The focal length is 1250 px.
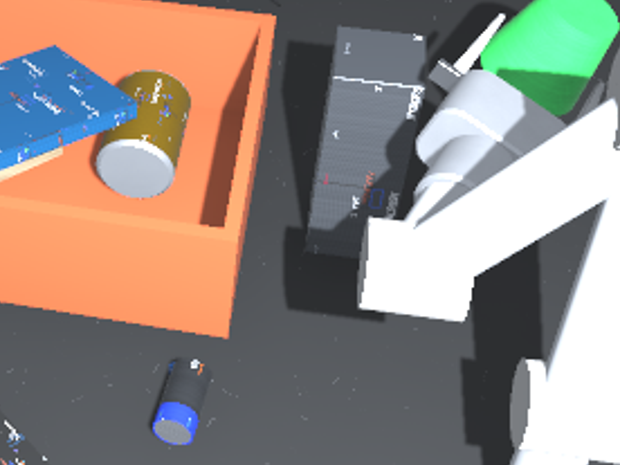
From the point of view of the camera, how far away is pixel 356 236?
113.8 centimetres

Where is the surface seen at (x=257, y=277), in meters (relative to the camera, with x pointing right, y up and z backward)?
(-0.047, -0.040, -1.129)

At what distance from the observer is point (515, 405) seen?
88.5cm

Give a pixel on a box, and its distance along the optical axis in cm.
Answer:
(365,135), 105.1 cm

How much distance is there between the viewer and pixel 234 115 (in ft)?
4.167

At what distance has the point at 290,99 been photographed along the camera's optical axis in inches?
51.21

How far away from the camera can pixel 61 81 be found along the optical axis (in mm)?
1155

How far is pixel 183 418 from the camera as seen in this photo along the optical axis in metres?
0.979

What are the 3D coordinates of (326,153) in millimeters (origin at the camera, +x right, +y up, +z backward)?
(14, 66, -1068)

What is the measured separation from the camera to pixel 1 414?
3.152ft

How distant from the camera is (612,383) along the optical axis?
32.42 inches

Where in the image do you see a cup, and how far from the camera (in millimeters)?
(553, 46), 1021 millimeters
